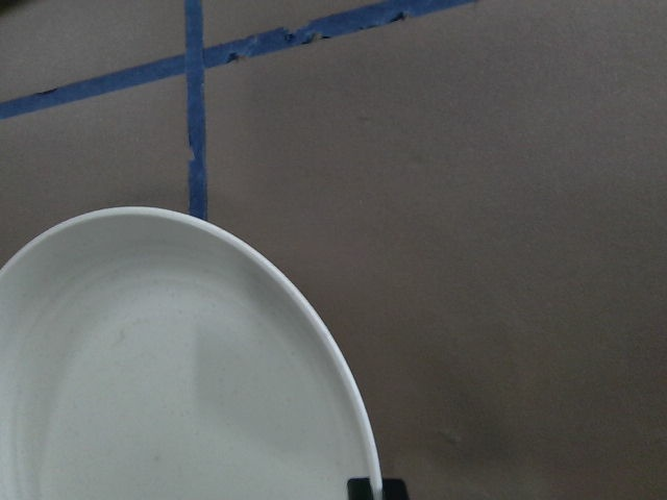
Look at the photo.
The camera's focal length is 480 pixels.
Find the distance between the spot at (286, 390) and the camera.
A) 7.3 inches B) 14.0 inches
A
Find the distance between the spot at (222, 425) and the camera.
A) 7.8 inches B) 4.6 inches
A
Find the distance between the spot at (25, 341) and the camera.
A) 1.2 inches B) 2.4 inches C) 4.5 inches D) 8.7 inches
D
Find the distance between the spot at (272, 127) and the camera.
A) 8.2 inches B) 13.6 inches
A
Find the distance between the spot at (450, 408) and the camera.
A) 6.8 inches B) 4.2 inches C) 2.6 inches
A
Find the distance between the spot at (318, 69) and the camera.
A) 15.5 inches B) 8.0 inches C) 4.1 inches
B
